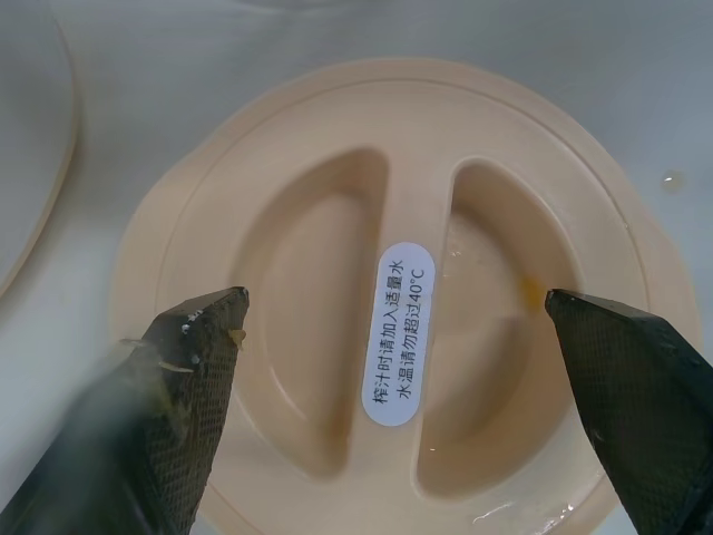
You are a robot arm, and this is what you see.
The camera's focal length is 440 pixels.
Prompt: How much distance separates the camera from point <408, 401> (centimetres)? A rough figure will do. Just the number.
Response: 9

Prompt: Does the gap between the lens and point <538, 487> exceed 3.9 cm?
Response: yes

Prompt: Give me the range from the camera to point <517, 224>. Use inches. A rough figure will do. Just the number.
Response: 4

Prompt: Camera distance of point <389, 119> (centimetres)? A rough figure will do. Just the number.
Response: 11

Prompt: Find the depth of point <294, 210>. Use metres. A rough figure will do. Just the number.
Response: 0.11

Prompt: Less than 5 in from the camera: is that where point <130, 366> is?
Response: yes

